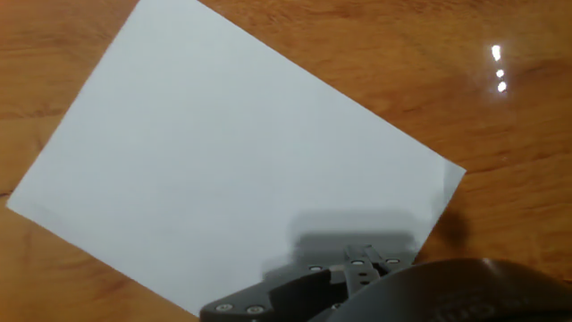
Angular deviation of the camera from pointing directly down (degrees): 4
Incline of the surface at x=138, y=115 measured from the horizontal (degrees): 0
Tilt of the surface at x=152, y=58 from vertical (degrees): 89
